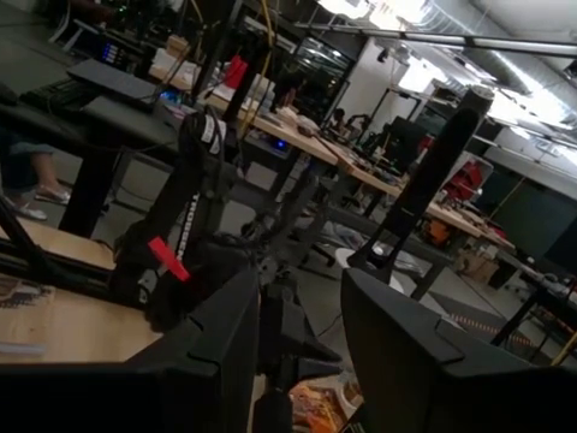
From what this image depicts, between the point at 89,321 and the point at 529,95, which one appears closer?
the point at 89,321

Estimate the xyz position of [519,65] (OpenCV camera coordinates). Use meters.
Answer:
(2.753, -1.800, 4.796)

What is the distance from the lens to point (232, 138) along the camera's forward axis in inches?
21.96

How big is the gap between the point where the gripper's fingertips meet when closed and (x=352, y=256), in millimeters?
1944

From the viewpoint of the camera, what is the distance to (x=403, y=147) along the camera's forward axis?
3852mm

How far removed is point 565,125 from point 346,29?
3.072 metres

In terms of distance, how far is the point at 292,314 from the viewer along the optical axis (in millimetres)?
427

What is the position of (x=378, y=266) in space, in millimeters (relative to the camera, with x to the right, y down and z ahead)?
(460, 258, 2050)

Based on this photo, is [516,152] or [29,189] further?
[516,152]

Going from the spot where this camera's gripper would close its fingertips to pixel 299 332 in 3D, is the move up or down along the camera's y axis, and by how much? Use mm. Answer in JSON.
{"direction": "down", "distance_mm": 108}

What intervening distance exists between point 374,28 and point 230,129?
5.468m

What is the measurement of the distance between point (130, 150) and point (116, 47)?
300.2cm

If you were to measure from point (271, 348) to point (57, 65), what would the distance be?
446.1 centimetres

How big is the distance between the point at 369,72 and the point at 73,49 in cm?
379.1

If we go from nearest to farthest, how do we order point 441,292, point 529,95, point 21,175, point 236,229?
point 21,175 → point 236,229 → point 441,292 → point 529,95

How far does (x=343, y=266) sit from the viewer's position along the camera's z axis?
77.92 inches

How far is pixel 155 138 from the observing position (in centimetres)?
102.0

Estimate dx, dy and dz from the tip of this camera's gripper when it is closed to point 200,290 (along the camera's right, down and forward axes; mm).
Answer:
(-102, 63, 317)

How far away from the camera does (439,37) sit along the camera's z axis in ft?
14.914

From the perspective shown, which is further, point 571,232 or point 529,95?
point 529,95

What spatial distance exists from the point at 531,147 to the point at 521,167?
0.295m

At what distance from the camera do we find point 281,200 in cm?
324.1

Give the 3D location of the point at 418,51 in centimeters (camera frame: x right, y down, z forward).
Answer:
(177.6, -226.1, 543.1)

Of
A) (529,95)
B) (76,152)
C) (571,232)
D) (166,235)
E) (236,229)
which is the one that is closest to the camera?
(166,235)

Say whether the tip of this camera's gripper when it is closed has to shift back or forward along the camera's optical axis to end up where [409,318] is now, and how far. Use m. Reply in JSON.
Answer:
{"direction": "back", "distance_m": 0.034}

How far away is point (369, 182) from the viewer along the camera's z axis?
2.716 meters

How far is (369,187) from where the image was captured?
9.260ft
